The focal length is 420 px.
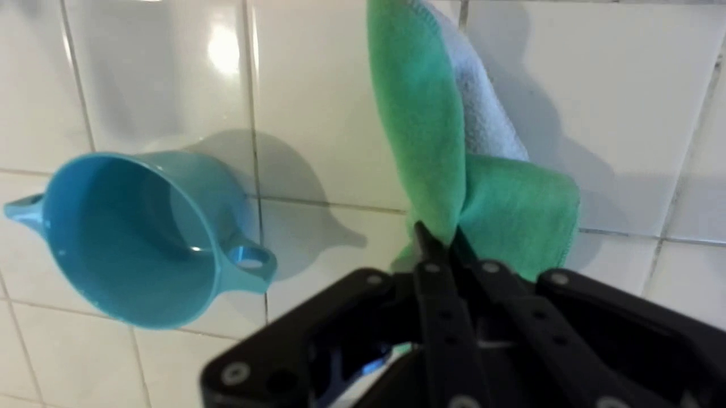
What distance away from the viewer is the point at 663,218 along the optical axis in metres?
0.213

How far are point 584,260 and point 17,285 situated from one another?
0.405 metres

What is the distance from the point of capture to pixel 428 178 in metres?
0.142

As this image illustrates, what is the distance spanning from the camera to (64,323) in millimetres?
331

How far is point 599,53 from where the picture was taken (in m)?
0.192

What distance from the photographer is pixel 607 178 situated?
0.692ft

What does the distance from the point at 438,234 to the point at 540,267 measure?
1.69 inches

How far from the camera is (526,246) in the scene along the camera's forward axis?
0.157m

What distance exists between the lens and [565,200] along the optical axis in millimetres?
152

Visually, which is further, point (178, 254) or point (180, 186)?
point (178, 254)

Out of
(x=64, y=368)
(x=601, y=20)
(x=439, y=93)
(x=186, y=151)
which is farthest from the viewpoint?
(x=64, y=368)

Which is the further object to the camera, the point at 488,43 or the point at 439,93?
the point at 488,43

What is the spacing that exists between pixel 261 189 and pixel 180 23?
0.100 meters

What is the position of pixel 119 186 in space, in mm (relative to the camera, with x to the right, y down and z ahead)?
(-140, -11, 238)

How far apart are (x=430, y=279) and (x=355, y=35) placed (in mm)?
142

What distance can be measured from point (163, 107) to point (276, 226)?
0.316ft

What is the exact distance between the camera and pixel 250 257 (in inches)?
8.71

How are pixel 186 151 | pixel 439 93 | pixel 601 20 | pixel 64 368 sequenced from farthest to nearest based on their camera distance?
1. pixel 64 368
2. pixel 186 151
3. pixel 601 20
4. pixel 439 93

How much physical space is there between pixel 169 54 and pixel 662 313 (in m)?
0.251

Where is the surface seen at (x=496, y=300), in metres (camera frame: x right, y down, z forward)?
(0.034, 0.025, 0.108)

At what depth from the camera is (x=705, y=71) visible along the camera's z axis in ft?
0.611

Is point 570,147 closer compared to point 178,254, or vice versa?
point 570,147

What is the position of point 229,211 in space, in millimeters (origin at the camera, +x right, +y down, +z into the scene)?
(-72, 3, 223)
